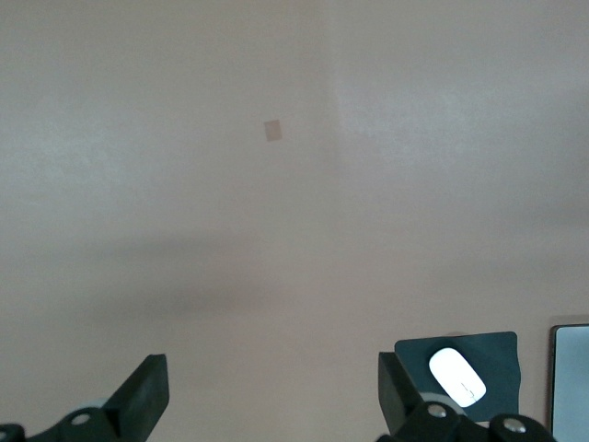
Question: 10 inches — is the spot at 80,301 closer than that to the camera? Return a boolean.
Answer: False

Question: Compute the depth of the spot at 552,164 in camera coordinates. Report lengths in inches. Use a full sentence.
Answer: Along the camera's viewing axis, the spot at 552,164 is 21.7 inches out.

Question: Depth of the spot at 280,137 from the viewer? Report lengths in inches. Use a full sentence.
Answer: Measured from the camera, the spot at 280,137 is 21.5 inches away.

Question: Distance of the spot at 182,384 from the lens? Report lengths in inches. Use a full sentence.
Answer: Relative to the camera, the spot at 182,384 sits at a depth of 23.6 inches.

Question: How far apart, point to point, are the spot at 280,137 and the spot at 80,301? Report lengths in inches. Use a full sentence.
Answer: The vector from the spot at 280,137 to the spot at 80,301 has a length of 16.6 inches.

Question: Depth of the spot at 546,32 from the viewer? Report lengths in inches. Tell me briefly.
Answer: The camera depth at the spot at 546,32 is 20.7 inches.

